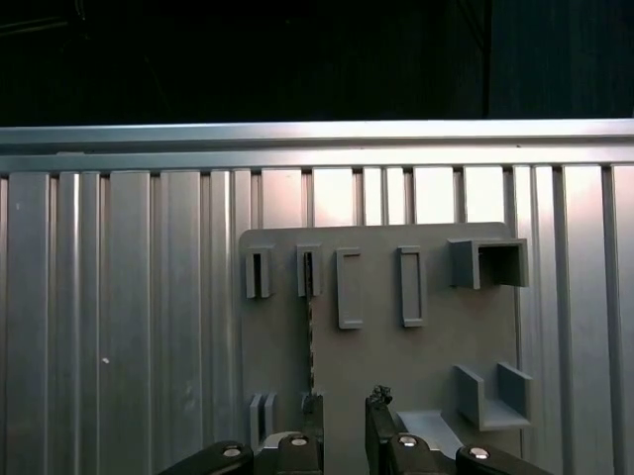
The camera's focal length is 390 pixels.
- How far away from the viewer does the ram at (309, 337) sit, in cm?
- 29.1 cm.
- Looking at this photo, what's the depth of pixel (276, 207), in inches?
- 12.0 in.
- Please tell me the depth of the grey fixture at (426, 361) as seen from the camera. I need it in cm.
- 29.5 cm.
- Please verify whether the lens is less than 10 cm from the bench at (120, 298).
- No.
